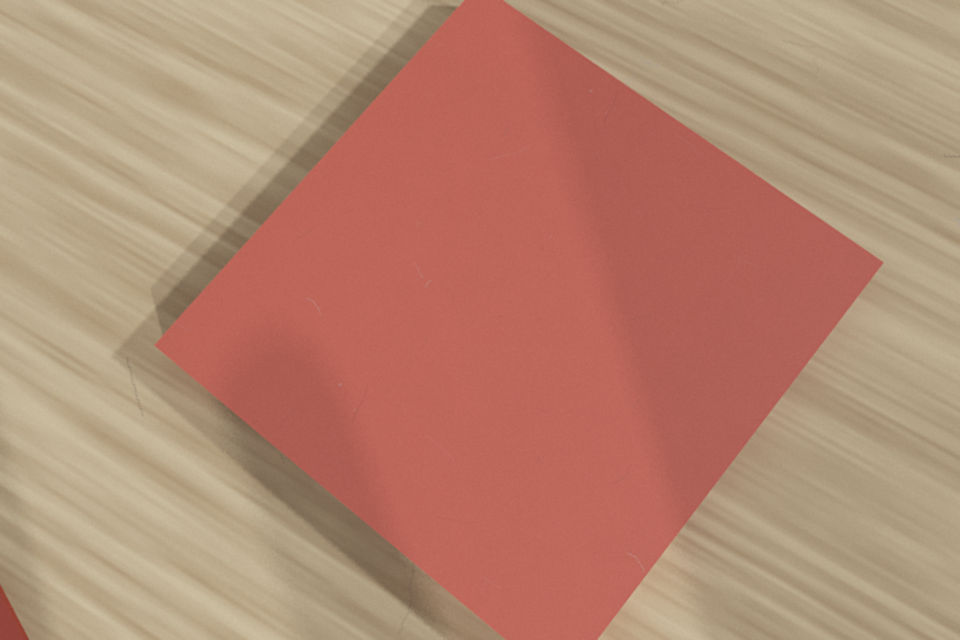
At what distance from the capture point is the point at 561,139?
0.802 ft

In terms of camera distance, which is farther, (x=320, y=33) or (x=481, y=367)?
(x=320, y=33)

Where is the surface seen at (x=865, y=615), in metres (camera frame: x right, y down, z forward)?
(0.073, 0.056, 0.224)

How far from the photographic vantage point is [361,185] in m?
0.244

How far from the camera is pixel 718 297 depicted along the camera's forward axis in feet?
0.765

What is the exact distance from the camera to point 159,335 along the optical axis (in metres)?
0.247

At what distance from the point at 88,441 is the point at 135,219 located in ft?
0.160

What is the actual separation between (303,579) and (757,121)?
134 millimetres

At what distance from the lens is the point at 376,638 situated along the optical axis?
8.95 inches

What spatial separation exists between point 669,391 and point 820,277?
3.8 cm

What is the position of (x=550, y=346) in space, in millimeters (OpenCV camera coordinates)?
(14, 5, 232)

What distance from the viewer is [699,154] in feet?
0.794

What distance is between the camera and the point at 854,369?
0.779 feet

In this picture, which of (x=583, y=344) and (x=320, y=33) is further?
(x=320, y=33)

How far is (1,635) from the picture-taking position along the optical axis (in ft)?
0.750

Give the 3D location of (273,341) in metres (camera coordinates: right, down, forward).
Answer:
(-0.041, 0.004, 0.235)

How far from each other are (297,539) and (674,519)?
74mm

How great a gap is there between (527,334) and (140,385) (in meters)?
0.081

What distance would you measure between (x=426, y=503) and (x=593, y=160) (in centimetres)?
7.8

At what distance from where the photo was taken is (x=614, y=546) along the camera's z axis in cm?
22.1
